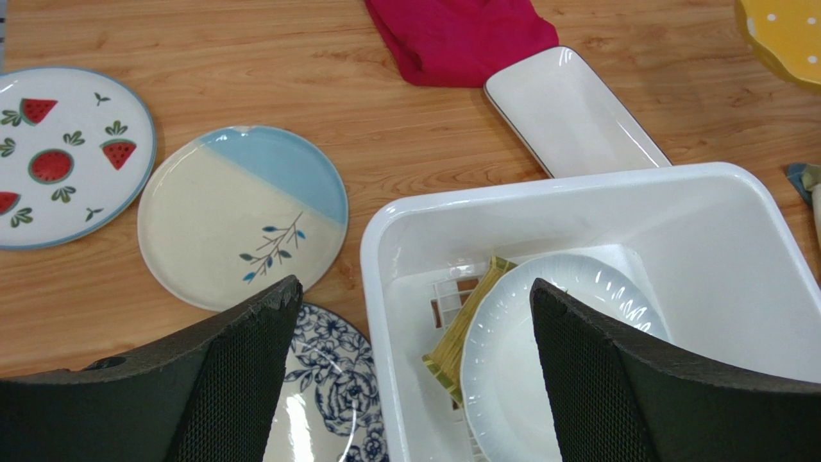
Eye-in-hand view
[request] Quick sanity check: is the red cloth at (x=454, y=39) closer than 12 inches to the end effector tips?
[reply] no
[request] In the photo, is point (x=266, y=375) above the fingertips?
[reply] No.
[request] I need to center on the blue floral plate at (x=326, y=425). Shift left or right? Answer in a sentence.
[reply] Compared with the jaws, the blue floral plate at (x=326, y=425) is off to the left.
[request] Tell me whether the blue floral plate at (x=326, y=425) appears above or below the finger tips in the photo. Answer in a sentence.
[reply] The blue floral plate at (x=326, y=425) appears below the finger tips in the photo.
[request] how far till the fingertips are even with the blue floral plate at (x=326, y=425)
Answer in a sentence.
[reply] The forward distance from the fingertips along the approach axis to the blue floral plate at (x=326, y=425) is 1.1 inches.
